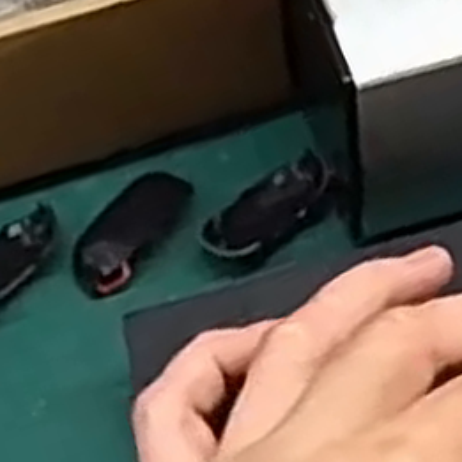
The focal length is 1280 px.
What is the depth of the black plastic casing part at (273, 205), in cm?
37.3
